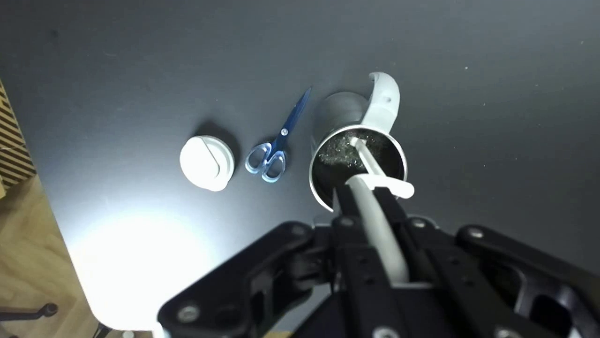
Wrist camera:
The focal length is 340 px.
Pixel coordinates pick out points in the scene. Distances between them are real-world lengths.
Point (251, 107) is how far from point (281, 98)? A rough figure will do.
Answer:
0.05 meters
Distance between point (50, 41) and point (438, 254) please
A rough figure will do.
Answer:
0.62 meters
From the camera's point of view, which is nearer: point (251, 107) or point (438, 254)?
Answer:
point (438, 254)
